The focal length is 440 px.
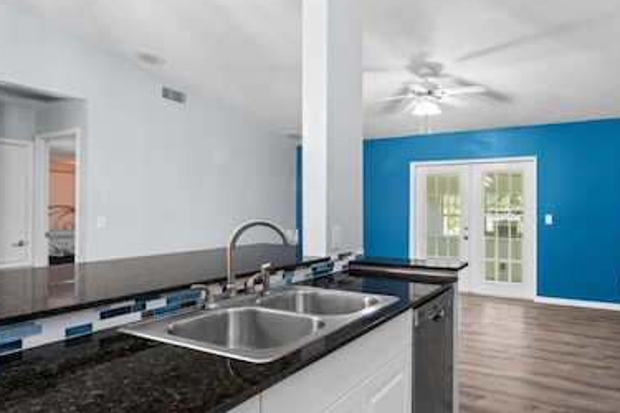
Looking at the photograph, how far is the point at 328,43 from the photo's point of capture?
212 centimetres

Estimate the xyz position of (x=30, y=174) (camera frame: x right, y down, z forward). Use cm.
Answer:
(-302, -35, 513)

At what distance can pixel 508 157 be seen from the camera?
18.0 feet

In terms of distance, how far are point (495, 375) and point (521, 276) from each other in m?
2.79

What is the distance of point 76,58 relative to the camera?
4504mm

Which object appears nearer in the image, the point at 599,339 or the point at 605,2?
the point at 605,2

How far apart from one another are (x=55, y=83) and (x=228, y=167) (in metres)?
2.18

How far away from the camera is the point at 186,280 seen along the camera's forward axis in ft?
5.12

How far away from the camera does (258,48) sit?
4131mm

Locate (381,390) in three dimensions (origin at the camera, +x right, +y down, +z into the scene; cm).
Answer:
(24, 61, 145)

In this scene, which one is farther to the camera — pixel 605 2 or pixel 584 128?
pixel 584 128

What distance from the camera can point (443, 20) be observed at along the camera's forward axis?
3.10 meters

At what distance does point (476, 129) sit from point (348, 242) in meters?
4.11

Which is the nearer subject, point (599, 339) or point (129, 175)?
point (599, 339)

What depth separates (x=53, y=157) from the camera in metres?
8.20

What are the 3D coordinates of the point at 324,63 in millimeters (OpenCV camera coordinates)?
(81, -683, 2119)

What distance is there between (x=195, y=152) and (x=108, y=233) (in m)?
1.44

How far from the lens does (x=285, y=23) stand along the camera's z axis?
3.61 metres

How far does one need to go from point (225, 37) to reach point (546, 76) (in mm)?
2940

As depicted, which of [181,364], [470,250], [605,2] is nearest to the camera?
[181,364]

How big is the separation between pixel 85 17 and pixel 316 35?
2.97 metres

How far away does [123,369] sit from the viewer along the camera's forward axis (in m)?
1.02

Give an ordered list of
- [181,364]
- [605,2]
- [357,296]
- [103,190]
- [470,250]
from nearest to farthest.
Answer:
[181,364] → [357,296] → [605,2] → [103,190] → [470,250]
